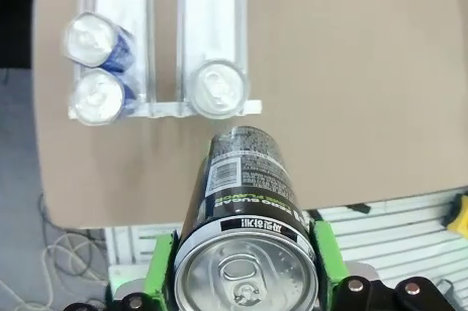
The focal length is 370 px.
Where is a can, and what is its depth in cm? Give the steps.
Position in the image: (95, 42)
Edge pixels: (89, 67), (112, 21)
Size in the image = sqrt((112 - 89)^2 + (67 - 21)^2) = 51 px
Actual size: about 4.7 cm
Depth = focal length * actual size / size in the image = 370 * 4.7 / 51 = 34.1 cm
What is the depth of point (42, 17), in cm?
44.0
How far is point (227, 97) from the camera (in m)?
0.330
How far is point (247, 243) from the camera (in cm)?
13.6
